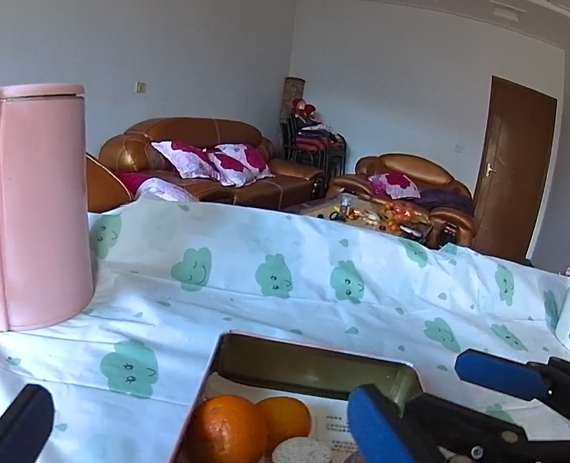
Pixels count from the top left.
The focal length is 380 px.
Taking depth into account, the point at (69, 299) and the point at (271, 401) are 21.4 centimeters apart.
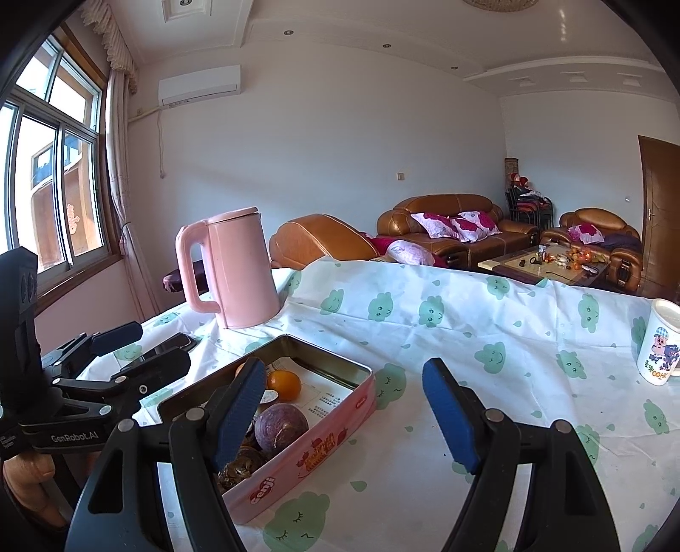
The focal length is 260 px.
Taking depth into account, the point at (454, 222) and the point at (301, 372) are 269.5 centimeters apart.
